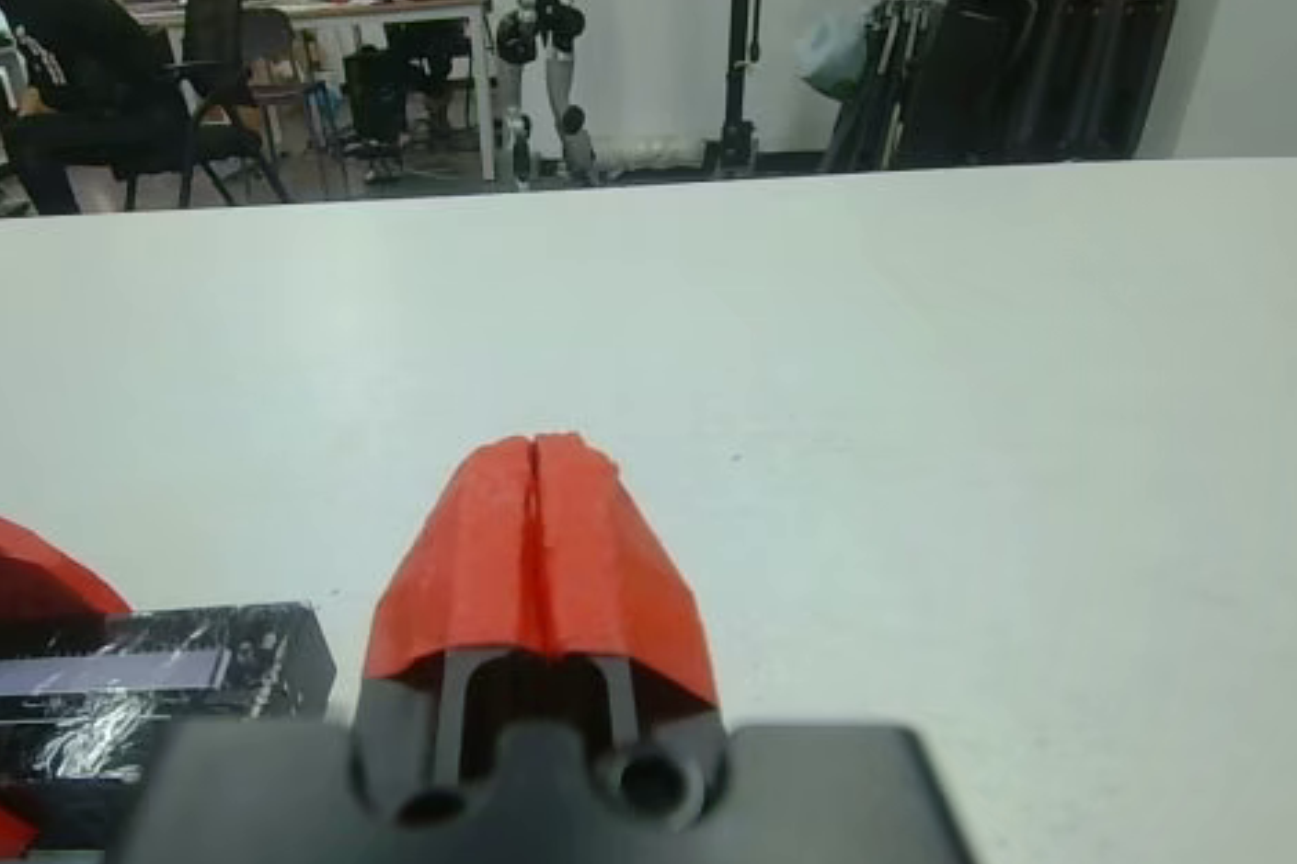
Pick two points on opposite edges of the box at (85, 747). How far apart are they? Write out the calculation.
Physical size ≈ 5.4 cm
Endpoints: (77, 623), (93, 846)
Size in pixels = √((93 − 77)² + (846 − 623)²) = 224 px
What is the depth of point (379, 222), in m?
0.620
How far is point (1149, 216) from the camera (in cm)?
50.0
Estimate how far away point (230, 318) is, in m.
0.464
